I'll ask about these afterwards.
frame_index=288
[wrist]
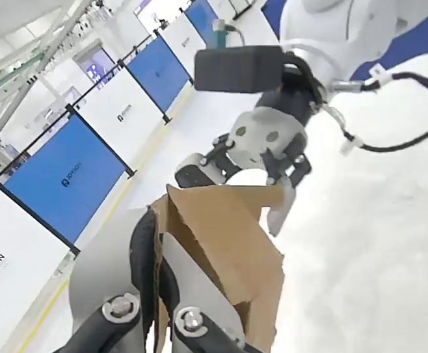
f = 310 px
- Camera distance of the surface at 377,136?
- Approx. 0.56 metres.
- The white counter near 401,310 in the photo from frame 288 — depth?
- Approx. 0.31 metres.
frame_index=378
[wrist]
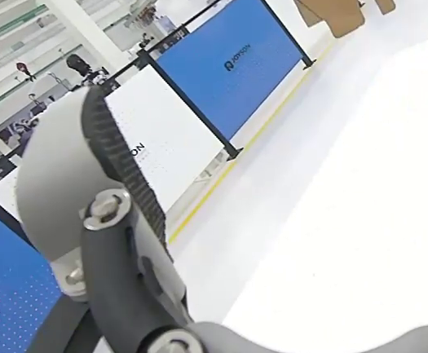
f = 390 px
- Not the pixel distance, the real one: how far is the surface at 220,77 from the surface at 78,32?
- Approx. 1.19 metres.
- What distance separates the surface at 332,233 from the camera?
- Approx. 0.56 metres.
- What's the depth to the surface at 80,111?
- Approx. 0.11 metres.
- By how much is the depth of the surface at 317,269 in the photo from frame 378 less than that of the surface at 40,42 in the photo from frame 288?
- 5.40 metres.
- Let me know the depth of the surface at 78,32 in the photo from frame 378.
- Approx. 3.28 metres.
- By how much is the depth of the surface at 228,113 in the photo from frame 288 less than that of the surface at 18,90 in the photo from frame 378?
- 1.76 metres.
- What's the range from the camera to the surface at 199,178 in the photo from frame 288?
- Approx. 0.35 metres.
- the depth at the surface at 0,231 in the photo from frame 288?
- Approx. 2.62 metres.
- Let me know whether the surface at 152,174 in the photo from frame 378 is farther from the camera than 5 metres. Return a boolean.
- False
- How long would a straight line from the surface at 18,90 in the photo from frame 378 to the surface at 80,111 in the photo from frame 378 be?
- Approx. 5.87 metres.
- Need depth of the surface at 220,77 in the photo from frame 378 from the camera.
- Approx. 3.61 metres.
